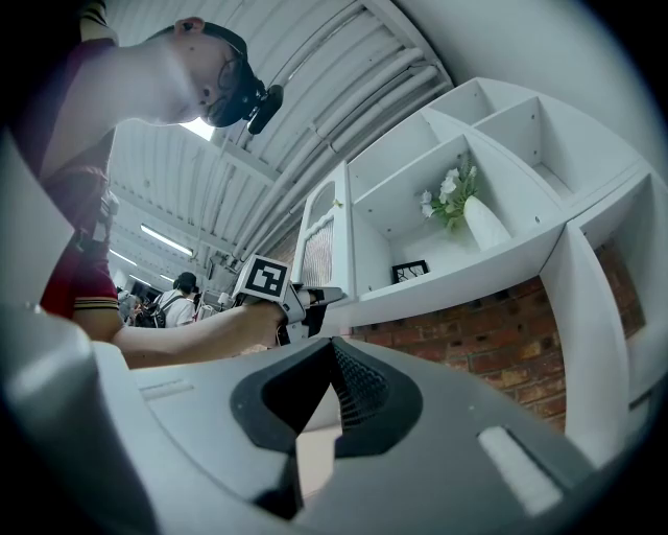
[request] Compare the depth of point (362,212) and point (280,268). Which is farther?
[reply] I'd go with point (362,212).
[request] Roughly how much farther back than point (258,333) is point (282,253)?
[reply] I'd say 1.601 m.
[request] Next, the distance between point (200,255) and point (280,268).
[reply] About 4.313 m, straight-line.
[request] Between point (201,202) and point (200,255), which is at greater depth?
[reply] Point (200,255) sits farther back.
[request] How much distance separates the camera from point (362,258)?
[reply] Estimated at 0.417 m.
